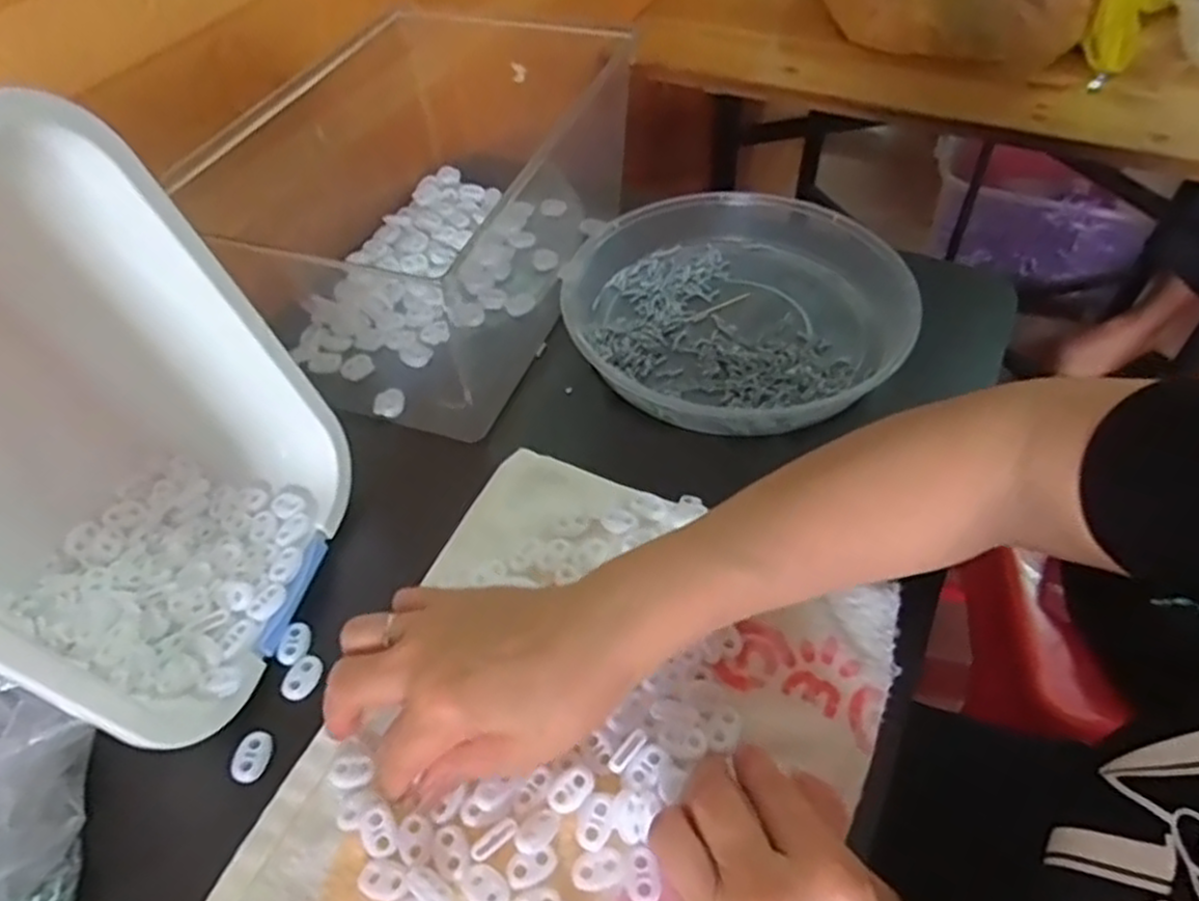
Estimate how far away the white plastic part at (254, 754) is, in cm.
36.6
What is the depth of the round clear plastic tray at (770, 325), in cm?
54.5
